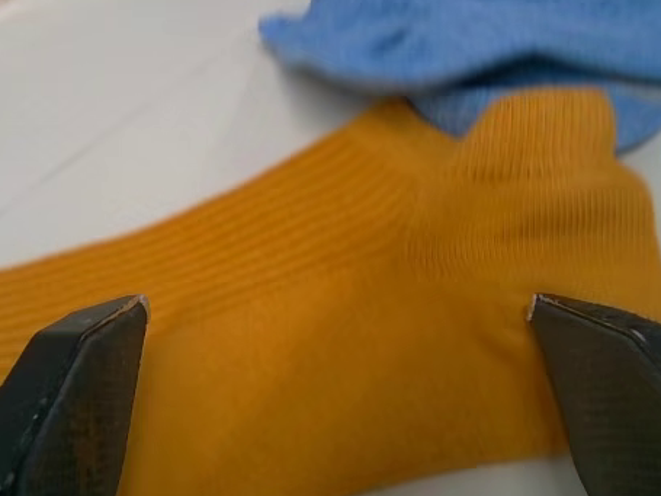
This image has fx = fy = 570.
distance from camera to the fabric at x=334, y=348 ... 0.11 metres
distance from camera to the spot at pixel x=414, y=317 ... 0.11 metres
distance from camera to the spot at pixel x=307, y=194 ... 0.14 metres
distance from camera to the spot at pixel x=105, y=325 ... 0.08 metres
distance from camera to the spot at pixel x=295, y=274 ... 0.12 metres
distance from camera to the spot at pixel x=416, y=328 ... 0.11 metres
